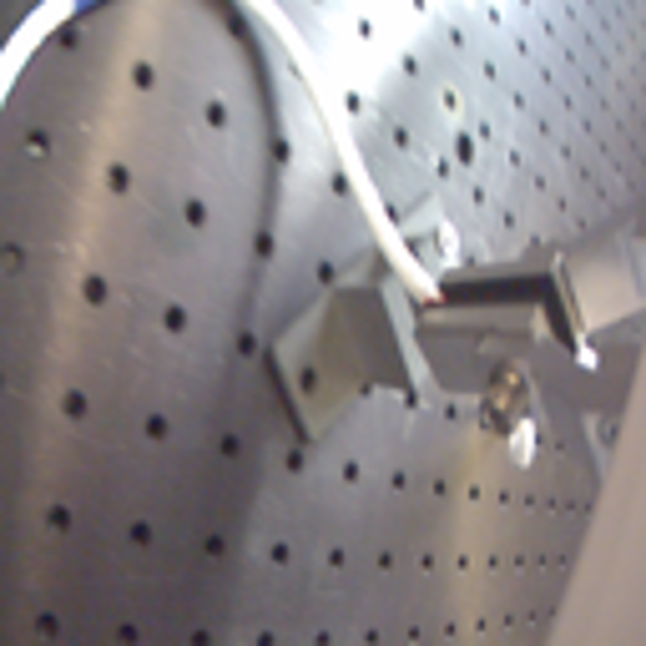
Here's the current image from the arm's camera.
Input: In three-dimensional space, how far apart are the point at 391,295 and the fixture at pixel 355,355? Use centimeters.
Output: 2.9 cm
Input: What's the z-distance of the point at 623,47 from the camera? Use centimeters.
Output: 34.3 cm
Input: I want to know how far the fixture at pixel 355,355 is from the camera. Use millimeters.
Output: 188 mm
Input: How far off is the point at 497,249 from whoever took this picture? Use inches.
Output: 9.5 in
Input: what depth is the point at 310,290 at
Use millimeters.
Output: 182 mm
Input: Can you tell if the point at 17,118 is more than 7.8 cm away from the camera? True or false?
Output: true
